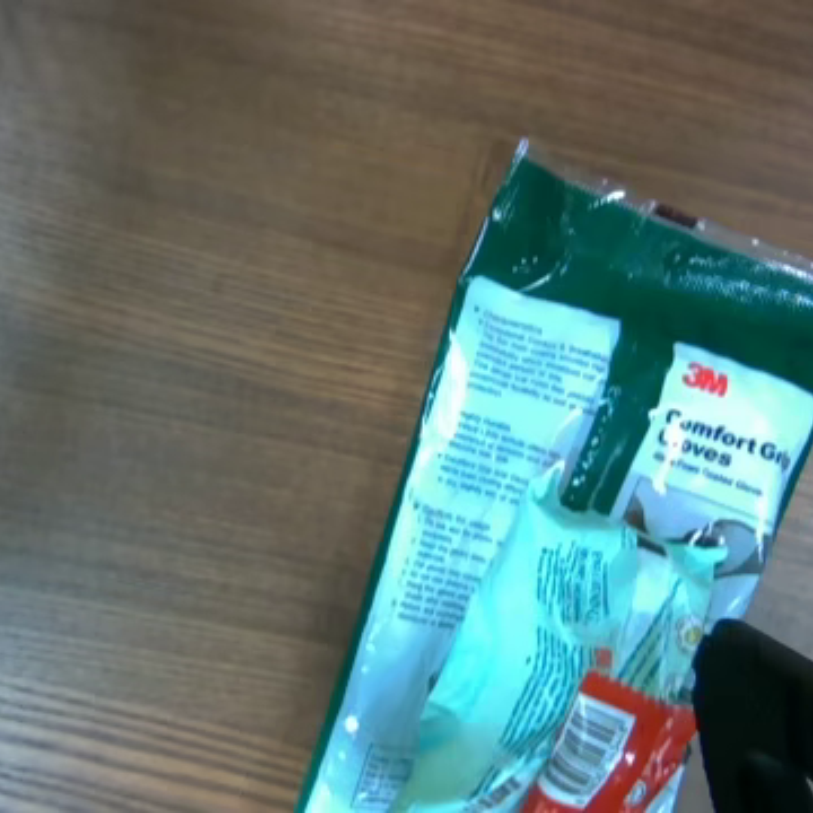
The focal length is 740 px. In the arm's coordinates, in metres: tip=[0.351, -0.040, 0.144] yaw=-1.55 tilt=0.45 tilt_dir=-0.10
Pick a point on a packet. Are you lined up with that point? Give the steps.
Packet: at (631, 387)
Where the gripper would land: (284, 504)
Offset right in the picture ≈ 0.114 m
Offset up in the picture ≈ 0.040 m
Picture right, in the arm's axes = (cos(yaw), sin(yaw)) = (cos(-1.55), sin(-1.55)) = (0.021, -1.000)
Picture up, in the arm's axes = (-sin(yaw), cos(yaw)) = (1.000, 0.021)
Move = offset right · picture right + offset up · picture up = 0.114 · (0.021, -1.000) + 0.040 · (1.000, 0.021) = (0.042, -0.113) m
New position = tip + move = (0.351, -0.040) + (0.042, -0.113) = (0.393, -0.153) m
Length of the move = √(0.042² + (-0.113)²) = 0.121 m
Lined up (within 0.02 m)? 0.121 ≥ 0.02, so no
